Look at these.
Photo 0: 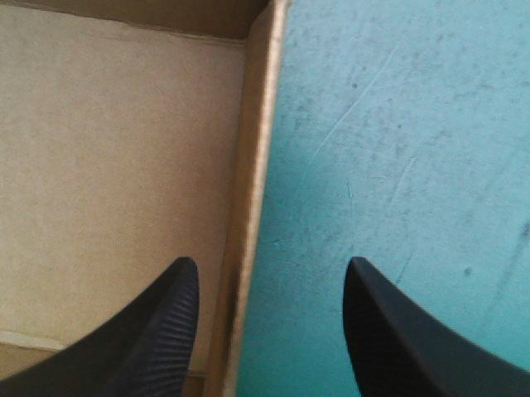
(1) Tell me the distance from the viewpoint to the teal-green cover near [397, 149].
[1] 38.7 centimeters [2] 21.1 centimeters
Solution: 2
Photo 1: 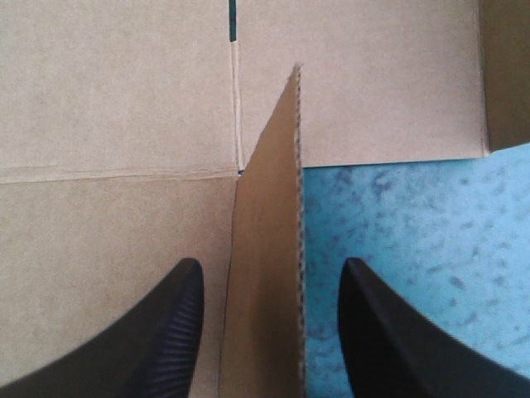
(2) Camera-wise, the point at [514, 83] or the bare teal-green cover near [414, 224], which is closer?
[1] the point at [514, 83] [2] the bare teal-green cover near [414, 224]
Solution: 1
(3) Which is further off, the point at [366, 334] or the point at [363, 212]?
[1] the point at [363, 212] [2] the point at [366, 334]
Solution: 1
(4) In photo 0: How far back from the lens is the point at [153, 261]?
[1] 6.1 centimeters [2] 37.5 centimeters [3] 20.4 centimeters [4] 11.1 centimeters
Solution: 3
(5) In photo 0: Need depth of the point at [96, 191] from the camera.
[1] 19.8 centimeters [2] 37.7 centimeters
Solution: 1
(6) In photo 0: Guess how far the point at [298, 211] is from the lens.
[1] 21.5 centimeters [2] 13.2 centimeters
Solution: 1
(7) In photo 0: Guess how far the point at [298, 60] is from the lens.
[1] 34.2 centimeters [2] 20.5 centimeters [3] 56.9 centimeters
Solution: 2
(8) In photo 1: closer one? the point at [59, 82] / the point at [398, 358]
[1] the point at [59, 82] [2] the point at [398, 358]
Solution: 2
